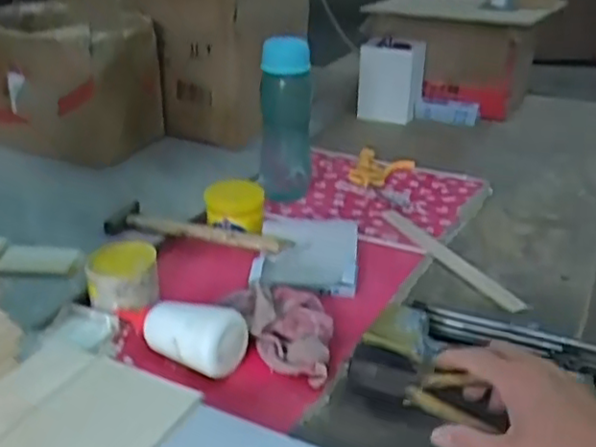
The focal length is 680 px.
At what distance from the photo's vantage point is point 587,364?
0.627 metres

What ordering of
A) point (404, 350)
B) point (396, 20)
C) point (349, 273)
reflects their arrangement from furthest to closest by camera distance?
1. point (396, 20)
2. point (349, 273)
3. point (404, 350)

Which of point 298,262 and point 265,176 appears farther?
point 265,176

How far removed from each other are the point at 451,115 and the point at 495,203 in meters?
0.471

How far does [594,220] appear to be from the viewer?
88.6cm

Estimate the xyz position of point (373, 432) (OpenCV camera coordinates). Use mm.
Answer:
(65, 180, 583)

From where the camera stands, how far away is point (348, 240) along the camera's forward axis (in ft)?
2.757

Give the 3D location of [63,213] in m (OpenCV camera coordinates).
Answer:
(-0.338, -0.015, 0.974)

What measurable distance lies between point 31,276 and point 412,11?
45.75 inches

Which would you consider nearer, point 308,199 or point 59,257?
point 59,257

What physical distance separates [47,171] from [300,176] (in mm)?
405

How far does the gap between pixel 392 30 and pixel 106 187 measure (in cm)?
88.5

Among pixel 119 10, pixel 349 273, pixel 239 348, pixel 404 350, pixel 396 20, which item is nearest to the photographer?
pixel 404 350

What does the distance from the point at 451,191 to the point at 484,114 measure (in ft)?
1.475

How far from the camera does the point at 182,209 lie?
1058mm

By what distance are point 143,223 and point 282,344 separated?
327mm

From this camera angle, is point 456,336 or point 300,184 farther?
point 300,184

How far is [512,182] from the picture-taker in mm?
999

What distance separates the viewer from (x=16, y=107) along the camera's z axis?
1.181 m

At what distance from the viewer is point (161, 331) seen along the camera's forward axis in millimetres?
664

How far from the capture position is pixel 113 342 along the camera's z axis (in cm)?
71.8

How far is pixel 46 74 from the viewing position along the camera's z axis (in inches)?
44.15

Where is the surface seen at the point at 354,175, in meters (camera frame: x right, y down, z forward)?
(0.095, -0.082, 1.141)
